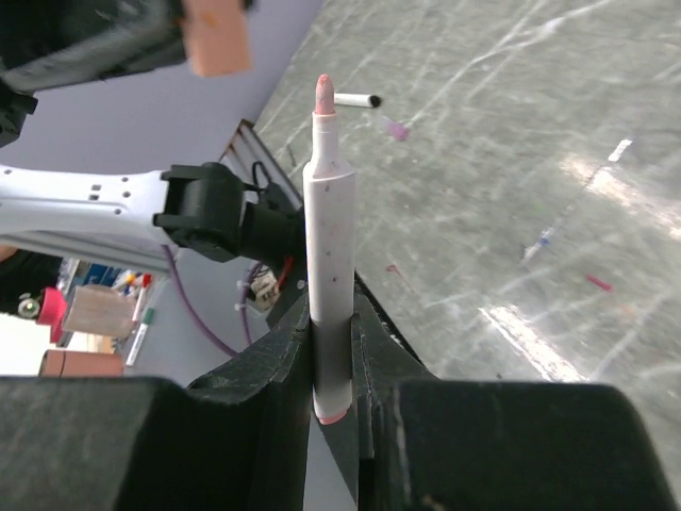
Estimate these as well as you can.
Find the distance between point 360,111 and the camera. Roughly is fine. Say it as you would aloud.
forty-eight centimetres

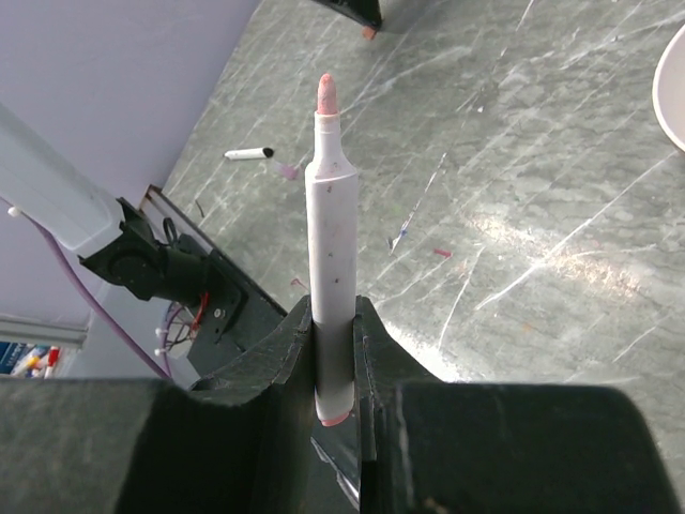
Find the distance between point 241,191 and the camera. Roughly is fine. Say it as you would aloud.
fifty-seven centimetres

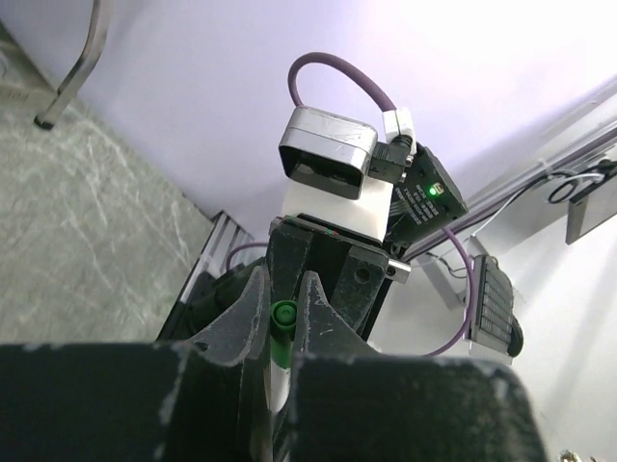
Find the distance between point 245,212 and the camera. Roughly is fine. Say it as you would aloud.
seventy-seven centimetres

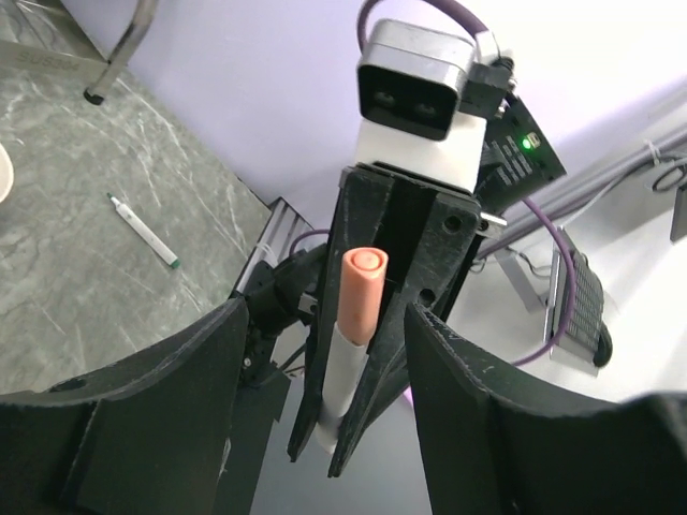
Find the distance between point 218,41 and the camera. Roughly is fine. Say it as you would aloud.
sixty-four centimetres

